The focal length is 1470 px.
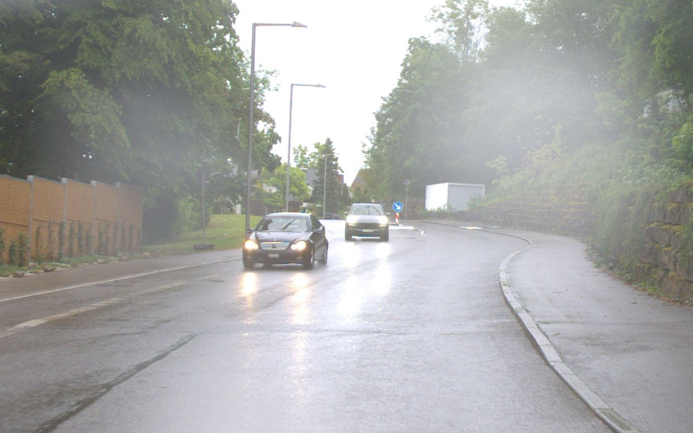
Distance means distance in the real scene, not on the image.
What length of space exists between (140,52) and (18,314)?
18280 mm

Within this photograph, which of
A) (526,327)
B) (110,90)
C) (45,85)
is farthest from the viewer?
(45,85)

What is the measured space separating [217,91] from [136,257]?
6.47 metres

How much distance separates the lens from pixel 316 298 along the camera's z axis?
24.4 meters

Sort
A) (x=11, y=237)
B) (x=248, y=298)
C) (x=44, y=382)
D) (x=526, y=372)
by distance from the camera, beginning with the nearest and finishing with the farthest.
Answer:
(x=44, y=382) → (x=526, y=372) → (x=248, y=298) → (x=11, y=237)

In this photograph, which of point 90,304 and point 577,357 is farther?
point 90,304

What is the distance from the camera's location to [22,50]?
126 feet

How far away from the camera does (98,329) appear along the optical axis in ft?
58.9

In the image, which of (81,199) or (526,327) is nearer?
(526,327)

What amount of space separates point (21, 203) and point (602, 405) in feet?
66.2

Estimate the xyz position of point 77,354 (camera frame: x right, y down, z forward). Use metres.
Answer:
(-2.71, 1.39, 14.86)

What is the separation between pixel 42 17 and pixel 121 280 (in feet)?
49.1

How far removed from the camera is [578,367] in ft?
45.4

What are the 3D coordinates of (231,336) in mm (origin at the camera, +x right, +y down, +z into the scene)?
(-1347, 1403, 17244)

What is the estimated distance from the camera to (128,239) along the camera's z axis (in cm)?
3831

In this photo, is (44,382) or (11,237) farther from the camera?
(11,237)

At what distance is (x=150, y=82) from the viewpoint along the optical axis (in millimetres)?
37491

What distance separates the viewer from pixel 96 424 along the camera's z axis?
1035 centimetres

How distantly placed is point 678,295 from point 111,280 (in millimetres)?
10918

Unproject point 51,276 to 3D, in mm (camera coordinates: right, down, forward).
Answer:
(-5672, 1144, 28317)

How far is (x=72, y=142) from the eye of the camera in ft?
133

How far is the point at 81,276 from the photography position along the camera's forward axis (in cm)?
2895

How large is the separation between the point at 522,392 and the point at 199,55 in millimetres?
29518
